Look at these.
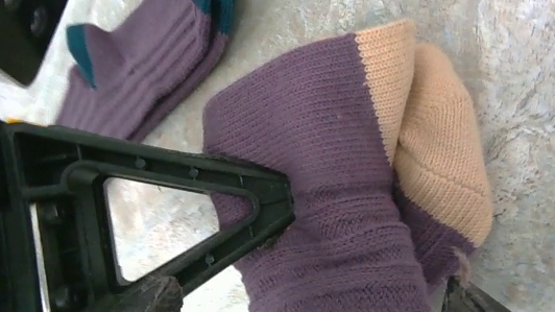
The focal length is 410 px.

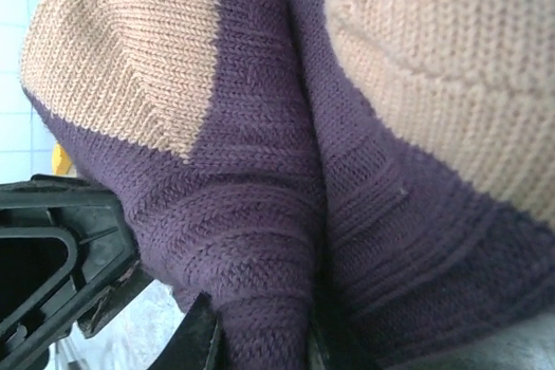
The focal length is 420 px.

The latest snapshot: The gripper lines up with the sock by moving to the left.
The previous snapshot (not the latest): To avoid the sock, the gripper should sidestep left.
